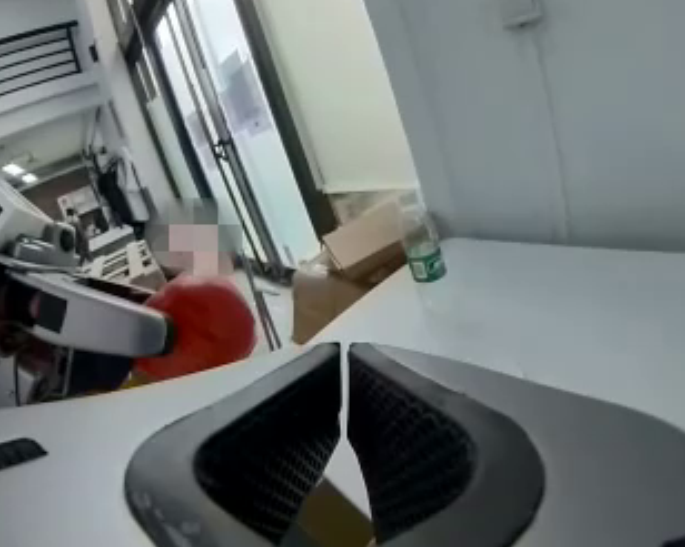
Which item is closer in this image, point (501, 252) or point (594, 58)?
point (594, 58)

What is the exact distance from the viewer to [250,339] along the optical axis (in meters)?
0.22

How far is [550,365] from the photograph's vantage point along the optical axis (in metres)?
0.42

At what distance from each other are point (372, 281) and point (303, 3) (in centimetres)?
120.4

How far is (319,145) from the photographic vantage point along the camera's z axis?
1565mm

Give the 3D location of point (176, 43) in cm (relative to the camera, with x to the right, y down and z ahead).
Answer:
(-124.2, -160.2, 191.8)

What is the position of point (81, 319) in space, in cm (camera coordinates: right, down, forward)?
(-14.1, 3.2, 16.3)

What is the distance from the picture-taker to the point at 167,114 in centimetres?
257.2

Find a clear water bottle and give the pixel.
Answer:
[421, 256]

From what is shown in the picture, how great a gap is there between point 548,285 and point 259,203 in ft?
6.70

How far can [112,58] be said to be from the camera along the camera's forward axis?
2701 mm

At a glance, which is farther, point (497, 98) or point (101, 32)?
point (101, 32)

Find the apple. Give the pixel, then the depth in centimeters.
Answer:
(205,325), 19.8 centimeters

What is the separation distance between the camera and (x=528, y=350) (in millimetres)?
456

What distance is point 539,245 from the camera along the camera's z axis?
2.169ft

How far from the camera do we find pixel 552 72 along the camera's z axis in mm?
508

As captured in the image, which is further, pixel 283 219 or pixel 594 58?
pixel 283 219

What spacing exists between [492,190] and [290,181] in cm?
133.6

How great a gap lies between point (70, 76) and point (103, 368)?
483.0cm
